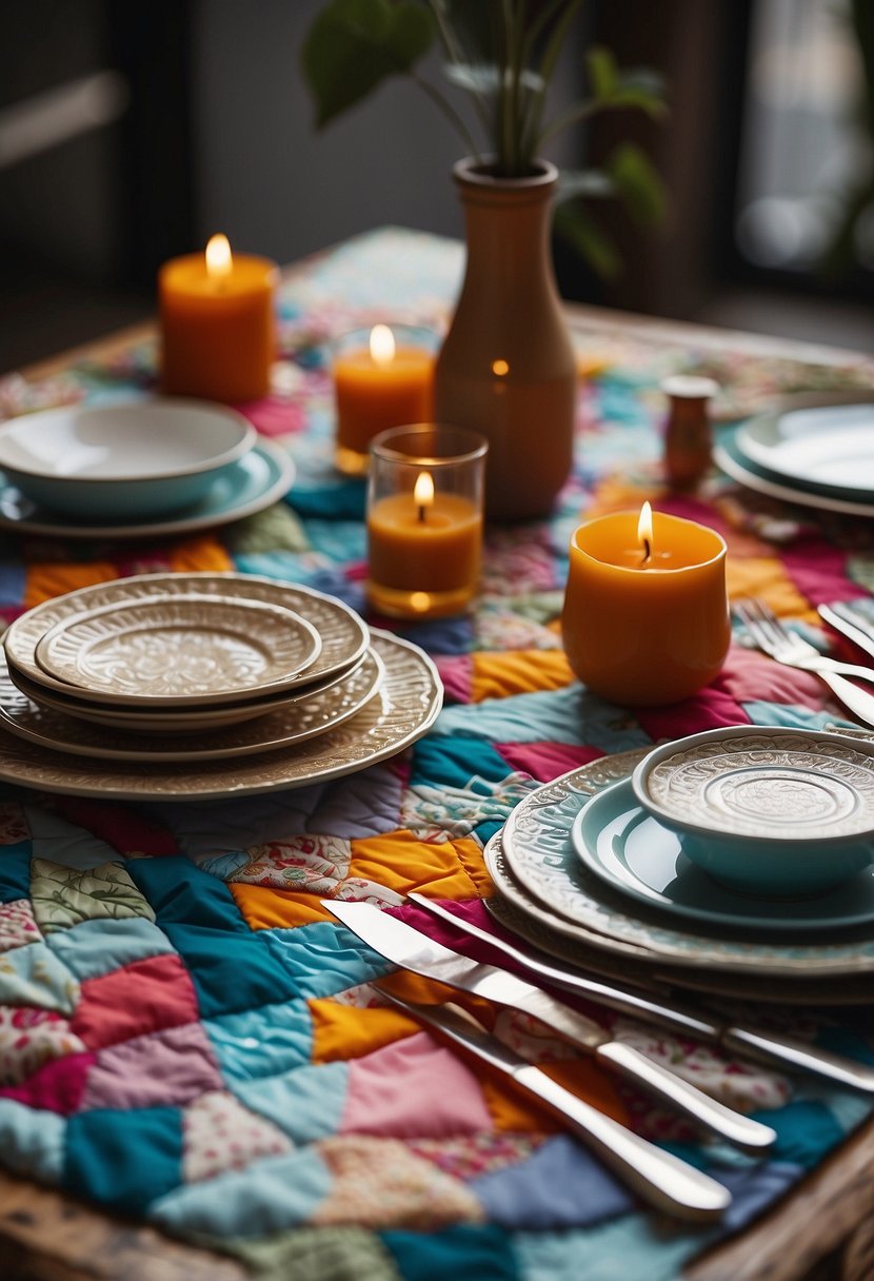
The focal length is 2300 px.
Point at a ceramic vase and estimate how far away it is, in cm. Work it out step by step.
Pixel: (510, 343)
Endpoints: (487, 166), (519, 517)
Size in pixels = √((519 - 487)² + (517 - 166)²) = 352 px
Actual size ≈ 18.9 cm
Distance from the camera = focal length · actual size / size in pixels = 2300 · 18.9 / 352 = 123.5 cm
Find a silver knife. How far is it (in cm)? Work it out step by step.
Pixel: (549, 1011)
Endpoints: (322, 900), (772, 1142)
Size in pixels = √((772 - 322)² + (1142 - 900)²) = 511 px
Actual size ≈ 18.7 cm
Distance from the camera = focal length · actual size / size in pixels = 2300 · 18.7 / 511 = 84.2 cm
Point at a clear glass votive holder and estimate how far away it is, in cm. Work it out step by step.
Pixel: (423, 520)
Endpoints: (418, 617), (429, 422)
Size in pixels = √((429 - 418)² + (617 - 422)²) = 195 px
Actual size ≈ 9.7 cm
Distance from the camera = focal length · actual size / size in pixels = 2300 · 9.7 / 195 = 114.4 cm
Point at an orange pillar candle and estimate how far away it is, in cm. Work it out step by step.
Pixel: (647, 606)
Endpoints: (647, 504), (647, 706)
Size in pixels = 706 - 504 = 202 px
Actual size ≈ 9.1 cm
Distance from the camera = focal length · actual size / size in pixels = 2300 · 9.1 / 202 = 103.6 cm
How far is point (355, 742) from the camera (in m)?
0.99
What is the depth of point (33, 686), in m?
0.98
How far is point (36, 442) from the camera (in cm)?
127.4
